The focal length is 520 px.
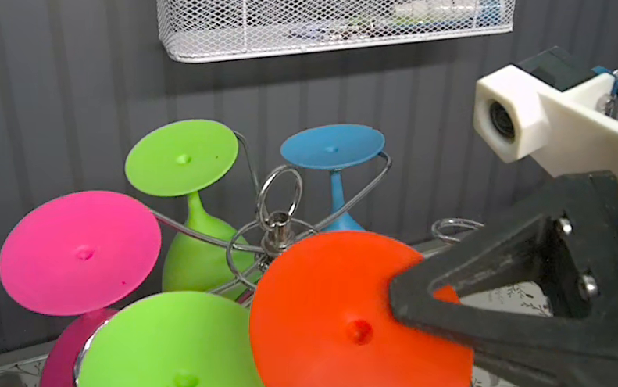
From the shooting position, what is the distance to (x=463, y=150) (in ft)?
2.73

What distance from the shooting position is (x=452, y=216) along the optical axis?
0.89m

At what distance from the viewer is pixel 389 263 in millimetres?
210

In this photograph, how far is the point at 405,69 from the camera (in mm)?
718

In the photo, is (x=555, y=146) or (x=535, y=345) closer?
(x=535, y=345)

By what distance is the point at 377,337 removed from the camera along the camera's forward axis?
0.19m

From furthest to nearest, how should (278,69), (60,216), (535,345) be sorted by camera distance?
1. (278,69)
2. (60,216)
3. (535,345)

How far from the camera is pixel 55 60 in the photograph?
536mm

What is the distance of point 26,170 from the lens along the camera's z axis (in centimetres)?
58.2

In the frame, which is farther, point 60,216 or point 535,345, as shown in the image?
point 60,216

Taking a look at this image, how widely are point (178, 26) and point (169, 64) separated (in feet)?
0.48

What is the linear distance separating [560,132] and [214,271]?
245 millimetres

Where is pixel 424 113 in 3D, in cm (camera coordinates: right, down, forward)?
(16.8, -11.3, 76.8)

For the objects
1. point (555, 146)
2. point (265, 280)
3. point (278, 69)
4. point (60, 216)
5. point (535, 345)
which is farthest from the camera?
point (278, 69)

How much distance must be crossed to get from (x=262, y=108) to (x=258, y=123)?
0.78 inches

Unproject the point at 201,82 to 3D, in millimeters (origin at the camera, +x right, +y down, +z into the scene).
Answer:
(-128, -126, 613)

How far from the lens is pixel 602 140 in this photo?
0.21 m

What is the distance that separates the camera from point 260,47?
481 millimetres

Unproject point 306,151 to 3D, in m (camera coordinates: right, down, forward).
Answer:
(-0.002, -0.030, 0.377)

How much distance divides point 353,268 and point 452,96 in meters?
0.62

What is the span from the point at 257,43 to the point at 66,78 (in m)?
0.23

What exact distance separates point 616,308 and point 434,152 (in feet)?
2.15
